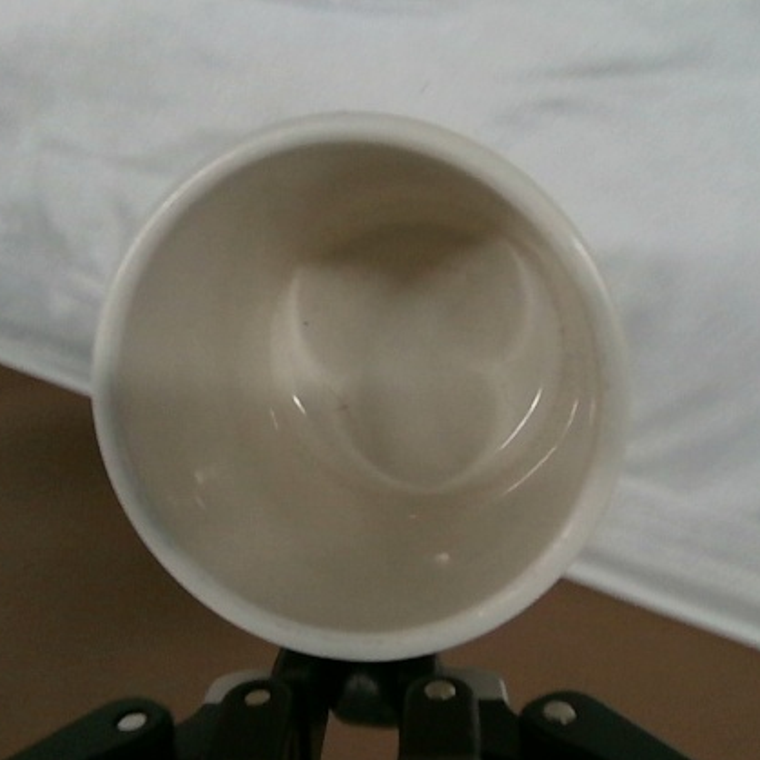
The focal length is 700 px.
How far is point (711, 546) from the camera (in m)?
0.30
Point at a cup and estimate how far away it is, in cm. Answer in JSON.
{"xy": [361, 358], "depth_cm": 18.6}
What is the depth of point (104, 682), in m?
0.34
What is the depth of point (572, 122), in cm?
29.1
